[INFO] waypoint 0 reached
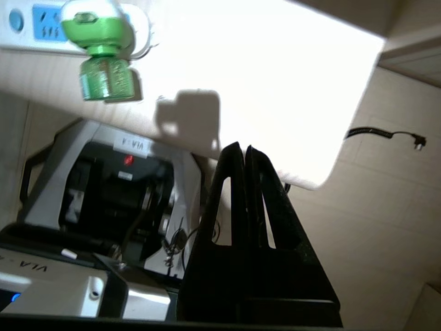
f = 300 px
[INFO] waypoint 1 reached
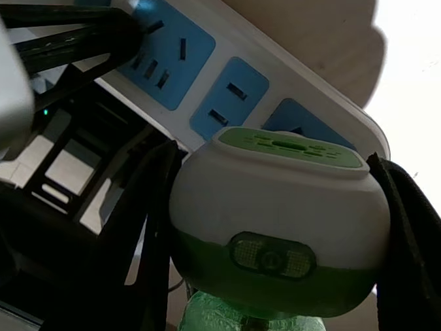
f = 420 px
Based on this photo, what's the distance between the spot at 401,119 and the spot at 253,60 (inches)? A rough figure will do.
4

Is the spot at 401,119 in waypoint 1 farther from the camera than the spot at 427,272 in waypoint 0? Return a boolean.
false

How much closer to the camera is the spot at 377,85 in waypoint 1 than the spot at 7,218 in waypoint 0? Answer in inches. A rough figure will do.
37

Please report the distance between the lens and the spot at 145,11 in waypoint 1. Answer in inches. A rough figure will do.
8

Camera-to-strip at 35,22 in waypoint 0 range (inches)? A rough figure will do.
12

